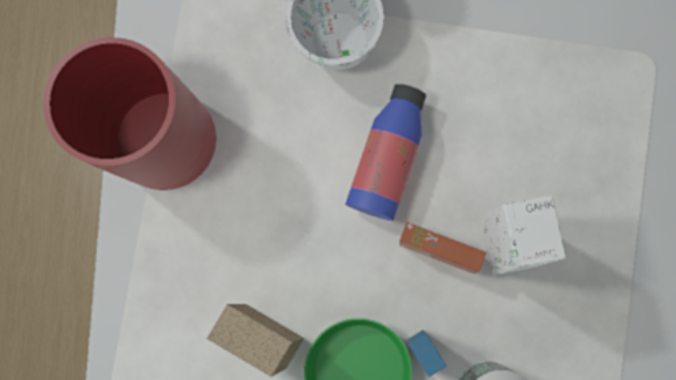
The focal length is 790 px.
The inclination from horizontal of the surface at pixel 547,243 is 0 degrees.
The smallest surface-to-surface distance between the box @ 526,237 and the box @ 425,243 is 7 millimetres.
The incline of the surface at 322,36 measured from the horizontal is 1 degree.
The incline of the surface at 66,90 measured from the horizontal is 90 degrees.
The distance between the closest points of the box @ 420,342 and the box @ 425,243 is 61 millimetres.
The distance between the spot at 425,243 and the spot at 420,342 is 95 millimetres.
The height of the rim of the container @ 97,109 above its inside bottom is 135 millimetres.
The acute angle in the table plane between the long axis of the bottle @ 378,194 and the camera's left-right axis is 71 degrees.
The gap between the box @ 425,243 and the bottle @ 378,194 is 11 millimetres.
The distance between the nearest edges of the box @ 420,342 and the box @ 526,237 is 78 millimetres.
